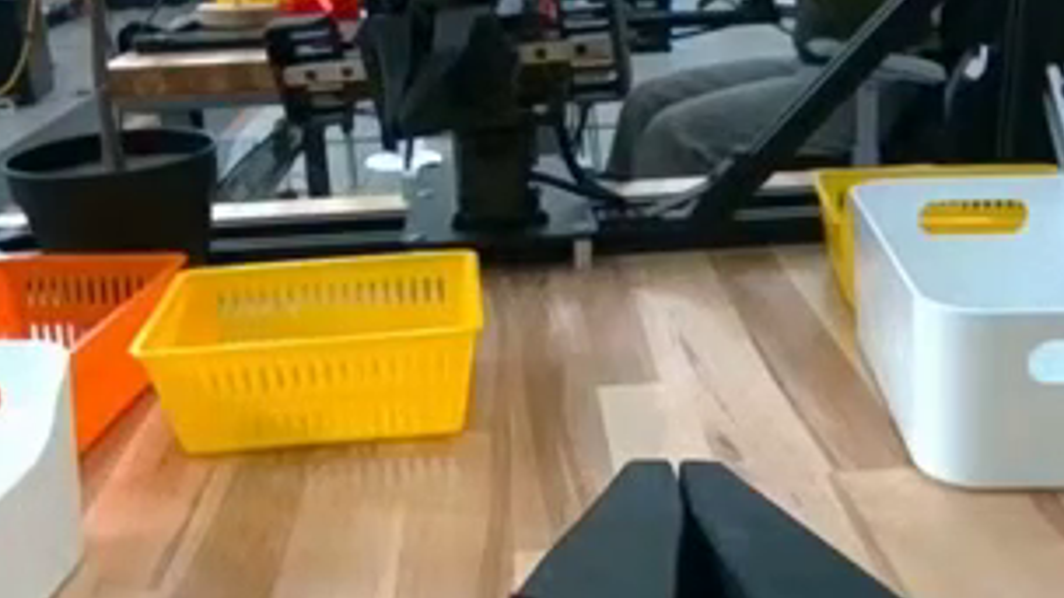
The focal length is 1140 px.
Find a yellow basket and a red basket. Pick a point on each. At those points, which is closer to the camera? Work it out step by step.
Yellow basket: pixel (295, 351), depth ≈ 51.8 cm
Red basket: pixel (71, 299), depth ≈ 64.0 cm
Compare the depths: 51.8 < 64.0
Closer to the camera: yellow basket
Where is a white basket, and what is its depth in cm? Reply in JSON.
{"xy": [1058, 368], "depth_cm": 45.1}
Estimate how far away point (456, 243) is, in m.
0.767
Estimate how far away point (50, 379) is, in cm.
43.6
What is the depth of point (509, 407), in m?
0.576
